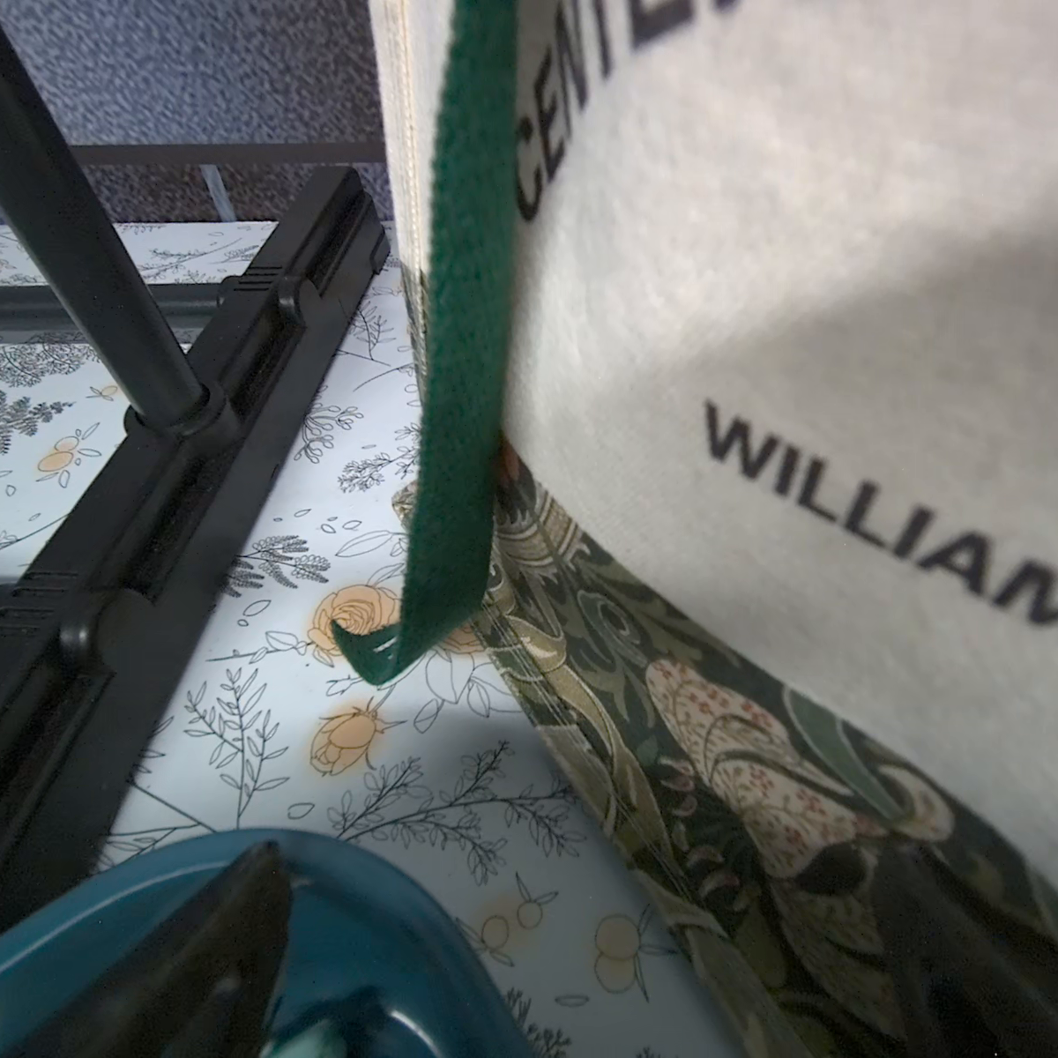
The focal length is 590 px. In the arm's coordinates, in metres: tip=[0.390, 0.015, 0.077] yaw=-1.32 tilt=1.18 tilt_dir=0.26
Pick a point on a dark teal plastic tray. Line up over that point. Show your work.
Dark teal plastic tray: pixel (24, 935)
Spot straight below the gripper: (586, 945)
Gap right in the picture ≈ -0.085 m
Gap up in the picture ≈ -0.009 m
Picture right, in the arm's axes = (cos(yaw), sin(yaw)) = (cos(-1.32), sin(-1.32)) = (0.248, -0.969)
Picture up, in the arm's axes = (-sin(yaw), cos(yaw)) = (0.969, 0.248)
Move = gap right × picture right + gap up × picture up = -0.085 × (0.248, -0.969) + (-0.009) × (0.969, 0.248) = (-0.030, 0.080) m
Goal = tip + move = (0.390, 0.015) + (-0.030, 0.080) = (0.360, 0.095) m
Length of the move = √((-0.030)² + 0.080²) = 0.085 m
Lined up already (within 0.02 m)? 0.085 ≥ 0.02, so no
